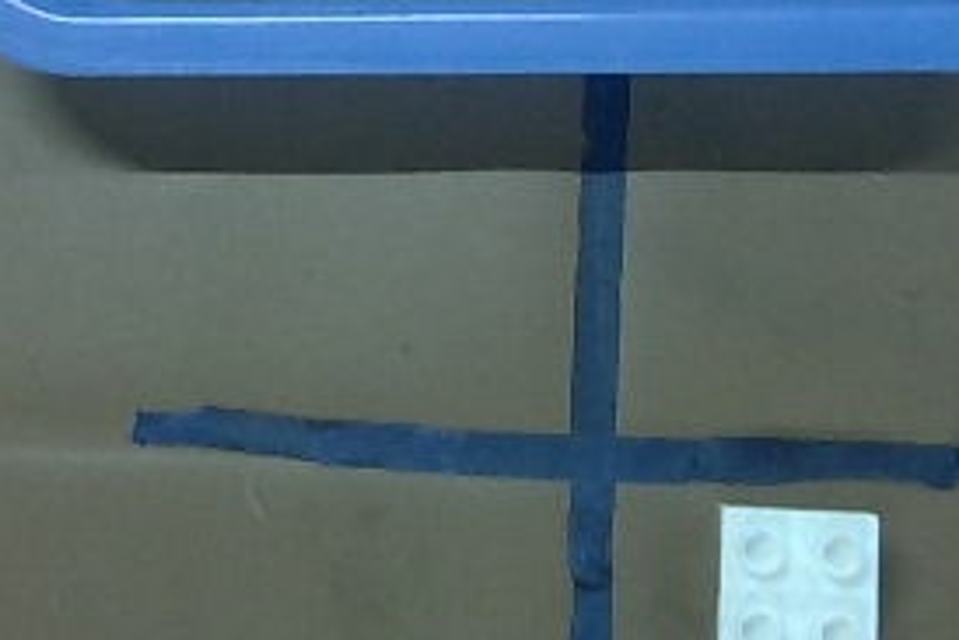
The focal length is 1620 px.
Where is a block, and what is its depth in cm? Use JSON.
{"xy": [799, 589], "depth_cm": 32.5}
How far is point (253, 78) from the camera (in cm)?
37.0
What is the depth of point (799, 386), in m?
0.351
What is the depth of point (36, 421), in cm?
36.1
